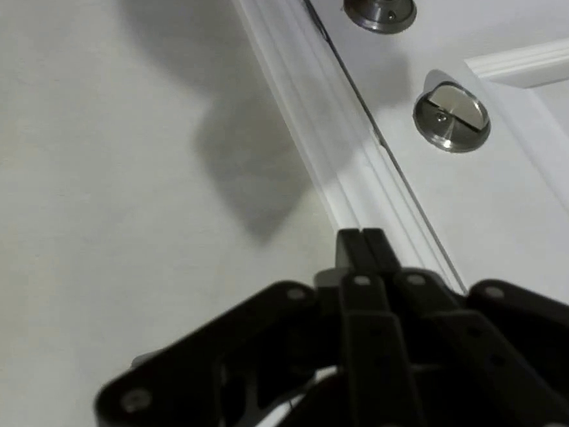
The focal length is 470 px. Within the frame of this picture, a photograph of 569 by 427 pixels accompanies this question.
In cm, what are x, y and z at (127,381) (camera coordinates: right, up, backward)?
(-3.0, -3.2, -9.0)

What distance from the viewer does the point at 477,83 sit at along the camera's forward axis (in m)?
0.436

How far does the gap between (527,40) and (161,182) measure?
14.94 inches

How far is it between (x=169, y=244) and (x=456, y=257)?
0.200 m

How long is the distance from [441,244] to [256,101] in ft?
0.594

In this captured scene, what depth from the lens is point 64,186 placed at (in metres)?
0.327

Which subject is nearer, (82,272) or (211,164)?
(82,272)

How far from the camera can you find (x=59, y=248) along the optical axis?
1.000ft

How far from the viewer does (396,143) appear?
0.387 meters

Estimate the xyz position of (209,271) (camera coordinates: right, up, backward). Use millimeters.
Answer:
(-48, -37, -305)

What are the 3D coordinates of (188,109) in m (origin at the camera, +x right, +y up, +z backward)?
(-0.075, 0.082, -0.372)

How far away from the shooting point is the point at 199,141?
14.05 inches

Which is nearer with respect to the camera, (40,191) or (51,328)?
(51,328)

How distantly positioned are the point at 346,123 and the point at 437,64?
12.8 centimetres

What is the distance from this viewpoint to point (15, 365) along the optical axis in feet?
0.883

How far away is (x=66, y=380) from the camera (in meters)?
0.267

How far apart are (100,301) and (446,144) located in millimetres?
284

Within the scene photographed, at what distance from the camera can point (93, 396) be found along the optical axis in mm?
265

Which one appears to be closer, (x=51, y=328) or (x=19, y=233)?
(x=51, y=328)

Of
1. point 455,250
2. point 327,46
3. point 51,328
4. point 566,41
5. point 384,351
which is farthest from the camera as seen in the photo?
point 566,41

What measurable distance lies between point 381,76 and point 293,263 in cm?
20.5

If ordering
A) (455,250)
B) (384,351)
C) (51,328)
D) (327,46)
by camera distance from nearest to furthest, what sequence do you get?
(384,351), (51,328), (455,250), (327,46)

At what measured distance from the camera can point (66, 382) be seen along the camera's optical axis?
267 millimetres
